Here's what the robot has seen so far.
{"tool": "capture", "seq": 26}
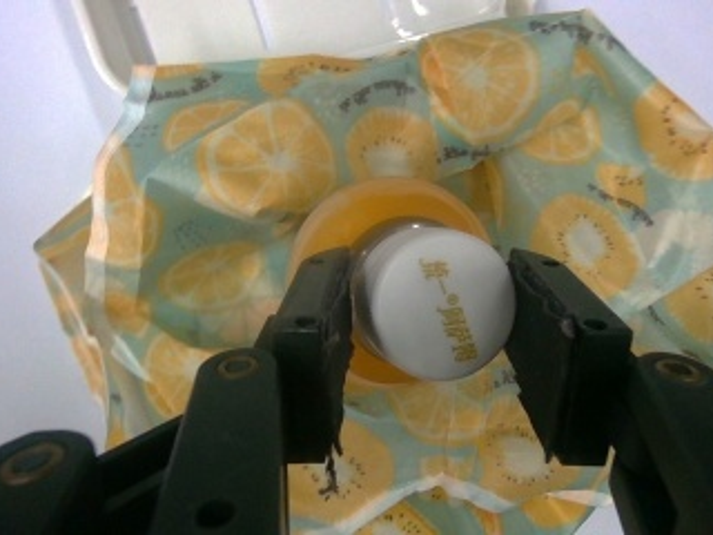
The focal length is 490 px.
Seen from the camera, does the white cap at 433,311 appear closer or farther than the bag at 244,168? closer
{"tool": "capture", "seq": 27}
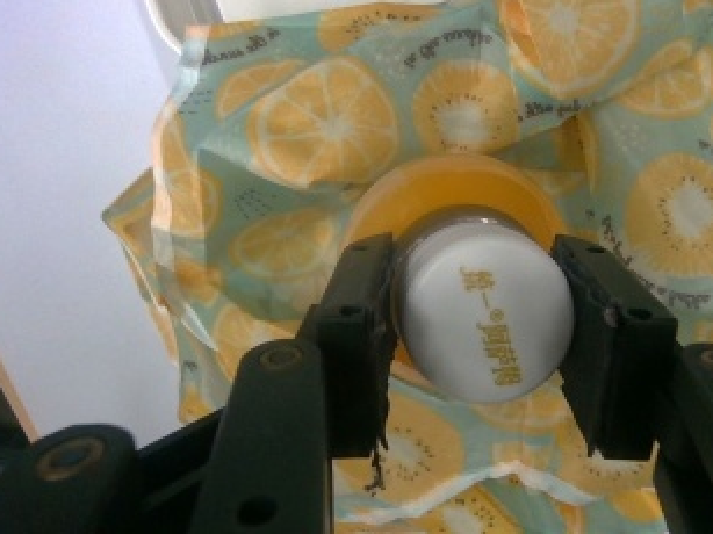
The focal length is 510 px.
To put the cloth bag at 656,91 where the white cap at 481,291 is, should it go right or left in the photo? left
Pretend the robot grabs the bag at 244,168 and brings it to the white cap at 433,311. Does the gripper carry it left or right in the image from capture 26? right
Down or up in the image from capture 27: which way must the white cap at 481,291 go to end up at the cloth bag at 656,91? up
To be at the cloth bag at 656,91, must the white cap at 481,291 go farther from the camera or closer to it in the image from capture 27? farther
